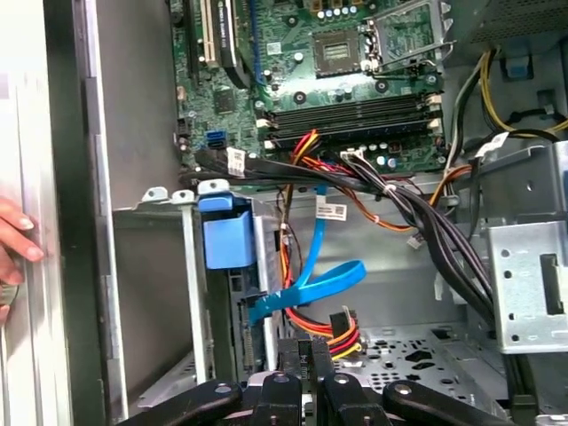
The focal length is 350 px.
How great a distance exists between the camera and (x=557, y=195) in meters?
0.17

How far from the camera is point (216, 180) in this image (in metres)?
0.19

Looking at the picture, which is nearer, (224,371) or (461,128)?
(224,371)

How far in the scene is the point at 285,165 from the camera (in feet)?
0.83

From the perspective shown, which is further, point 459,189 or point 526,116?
point 526,116

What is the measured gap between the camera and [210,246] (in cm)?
18.9

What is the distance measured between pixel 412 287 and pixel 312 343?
0.682ft

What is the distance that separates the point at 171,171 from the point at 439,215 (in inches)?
8.83

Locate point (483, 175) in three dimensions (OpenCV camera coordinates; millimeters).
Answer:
(136, -28, 236)

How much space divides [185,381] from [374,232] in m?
0.20

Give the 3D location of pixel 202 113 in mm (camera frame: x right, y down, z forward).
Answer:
(-77, -100, 340)

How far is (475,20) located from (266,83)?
0.569 ft

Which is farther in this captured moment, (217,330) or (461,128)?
(461,128)

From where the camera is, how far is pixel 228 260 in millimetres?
189

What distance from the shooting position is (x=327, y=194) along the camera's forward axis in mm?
283

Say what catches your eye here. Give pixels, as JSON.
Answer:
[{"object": "red-yellow wire", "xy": [343, 330]}]

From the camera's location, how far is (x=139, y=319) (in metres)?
0.24

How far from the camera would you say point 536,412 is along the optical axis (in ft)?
0.51
